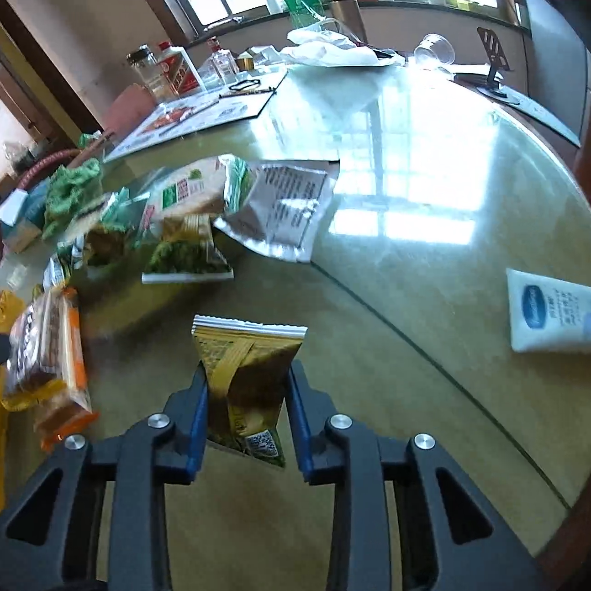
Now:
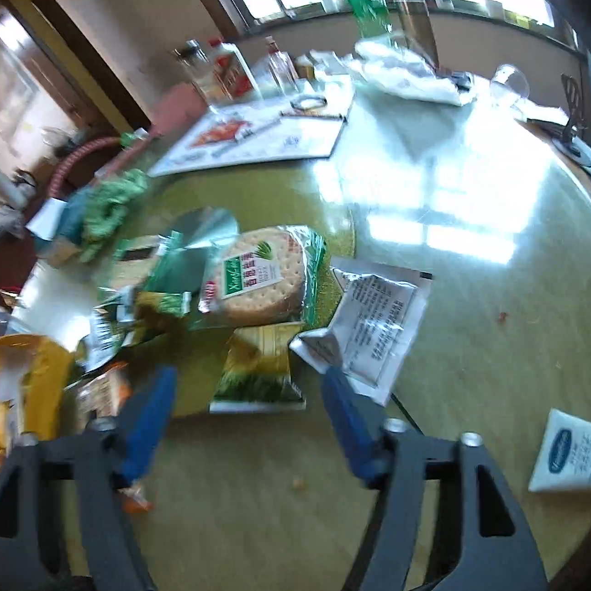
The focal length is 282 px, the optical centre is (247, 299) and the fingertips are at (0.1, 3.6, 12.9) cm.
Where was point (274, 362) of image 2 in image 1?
[197, 230]
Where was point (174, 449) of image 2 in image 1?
[118, 369]
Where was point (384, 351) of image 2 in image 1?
[303, 221]
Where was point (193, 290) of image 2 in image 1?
[136, 222]
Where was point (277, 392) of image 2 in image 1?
[203, 258]
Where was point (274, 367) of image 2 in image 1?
[197, 234]
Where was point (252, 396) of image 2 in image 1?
[180, 266]
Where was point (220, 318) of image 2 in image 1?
[157, 229]
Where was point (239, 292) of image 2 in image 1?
[173, 205]
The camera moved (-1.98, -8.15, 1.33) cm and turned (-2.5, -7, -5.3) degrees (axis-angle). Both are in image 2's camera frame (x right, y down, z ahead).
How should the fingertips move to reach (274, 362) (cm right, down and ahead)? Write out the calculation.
Same point in image 1: (197, 230)
Lens distortion: small
Without the rotation = (197, 230) rotated by (2.5, 7, 5.3) degrees = (239, 215)
Shift in y = 215 - 362 = -147 px
Pixels from centre = 215 - 299 = -84 px
Depth = (focal length * move down - pixels from centre * move ahead) / shift = (282 * (-8.15) - (-84) * 1.33) / (-147) = (-2298.3 - (-111.72)) / (-147) = -2186.58 / (-147) = 14.9 cm
Right of the camera = (x - centre x) * depth / focal length = (274 - 247) * 14.9 / 282 = 1.4 cm
Down from the camera = (y - centre y) * depth / focal length = (362 - 299) * 14.9 / 282 = 3.3 cm
From the fingertips = (right, down, depth) - fingertips = (1.4, 3.3, 14.9) - (0.1, 3.6, 12.9) = (1.3, -0.3, 2.0) cm
Between the fingers? no
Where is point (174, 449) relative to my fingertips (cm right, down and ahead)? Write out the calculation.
Same point in image 1: (118, 369)
Lens distortion: too large to triangulate
Depth ~ 19.9 cm
Right of the camera ~ -5.9 cm
Down from the camera ~ 12.1 cm
From the fingertips = (right, down, depth) - fingertips = (-5.9, 12.1, 19.9) - (0.1, 3.6, 12.9) = (-6.0, 8.5, 7.0) cm
Between the fingers? no
